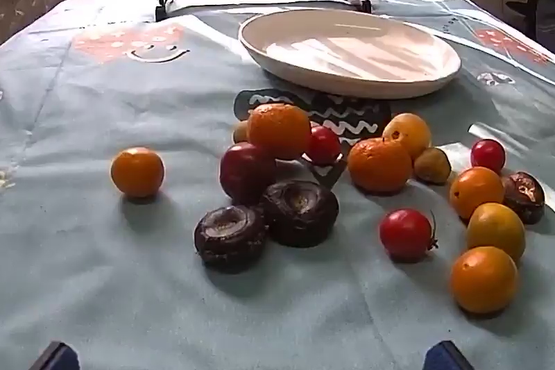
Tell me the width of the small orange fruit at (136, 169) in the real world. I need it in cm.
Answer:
3.7cm
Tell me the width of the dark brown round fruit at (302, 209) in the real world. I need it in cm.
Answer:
4.4cm
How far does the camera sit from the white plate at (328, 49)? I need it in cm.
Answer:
48.9cm
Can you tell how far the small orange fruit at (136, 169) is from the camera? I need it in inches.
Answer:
10.9in
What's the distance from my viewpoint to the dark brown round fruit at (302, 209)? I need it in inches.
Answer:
9.9in
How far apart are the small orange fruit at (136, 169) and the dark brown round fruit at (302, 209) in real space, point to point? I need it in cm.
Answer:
11.3cm
